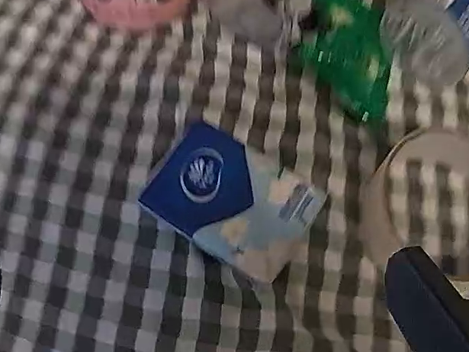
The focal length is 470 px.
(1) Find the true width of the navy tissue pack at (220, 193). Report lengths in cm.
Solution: 5.2 cm
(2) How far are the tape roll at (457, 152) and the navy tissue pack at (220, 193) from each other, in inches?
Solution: 5.2 in
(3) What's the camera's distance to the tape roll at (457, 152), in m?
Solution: 0.224 m
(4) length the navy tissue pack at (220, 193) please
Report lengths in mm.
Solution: 74 mm
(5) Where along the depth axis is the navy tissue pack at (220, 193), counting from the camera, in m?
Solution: 0.209 m
